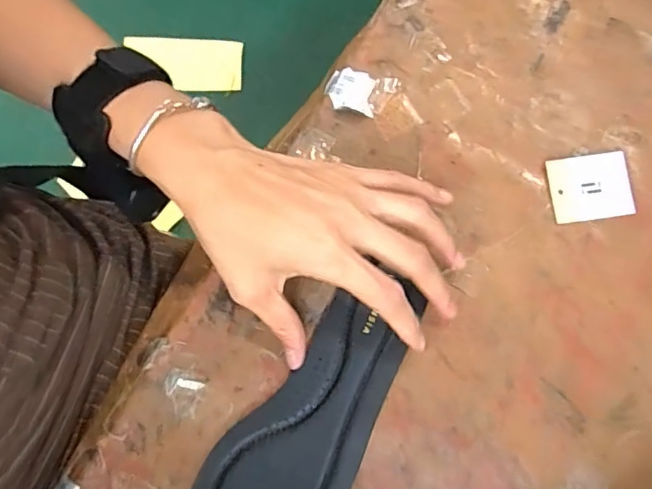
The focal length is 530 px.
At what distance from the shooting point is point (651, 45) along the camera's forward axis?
1.093 ft

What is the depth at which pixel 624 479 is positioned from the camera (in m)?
0.290

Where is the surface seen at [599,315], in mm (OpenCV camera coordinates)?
(164, 43, 304)

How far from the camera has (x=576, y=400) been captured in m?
0.298

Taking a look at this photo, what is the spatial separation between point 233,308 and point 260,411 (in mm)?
63

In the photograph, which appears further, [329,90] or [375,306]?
[329,90]

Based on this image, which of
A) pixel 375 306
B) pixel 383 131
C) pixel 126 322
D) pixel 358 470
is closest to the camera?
pixel 375 306

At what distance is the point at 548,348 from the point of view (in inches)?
12.02

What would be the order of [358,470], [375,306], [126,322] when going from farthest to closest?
1. [126,322]
2. [358,470]
3. [375,306]

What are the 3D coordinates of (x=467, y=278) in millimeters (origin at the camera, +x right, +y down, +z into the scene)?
(87, 21, 318)

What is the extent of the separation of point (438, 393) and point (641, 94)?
0.234 metres

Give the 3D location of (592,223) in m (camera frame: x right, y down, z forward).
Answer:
(0.166, -0.013, 0.315)

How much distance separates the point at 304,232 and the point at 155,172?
0.276 ft

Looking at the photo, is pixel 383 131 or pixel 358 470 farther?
pixel 383 131

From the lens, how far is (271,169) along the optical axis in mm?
281

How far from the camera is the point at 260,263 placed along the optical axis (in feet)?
0.889

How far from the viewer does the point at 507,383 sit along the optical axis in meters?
0.303

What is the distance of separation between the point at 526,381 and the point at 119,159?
26.4 cm

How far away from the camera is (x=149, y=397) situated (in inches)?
12.59

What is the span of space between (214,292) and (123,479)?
11.7cm

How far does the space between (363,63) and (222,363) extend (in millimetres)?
211

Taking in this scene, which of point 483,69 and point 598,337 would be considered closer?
point 598,337

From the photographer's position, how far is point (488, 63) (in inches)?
13.49
